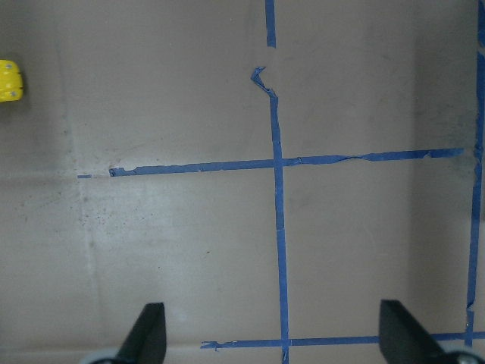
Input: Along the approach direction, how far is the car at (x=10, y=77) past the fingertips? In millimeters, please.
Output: 263
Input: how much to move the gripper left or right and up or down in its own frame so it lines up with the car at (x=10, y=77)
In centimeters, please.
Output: left by 28.5, up by 15.7
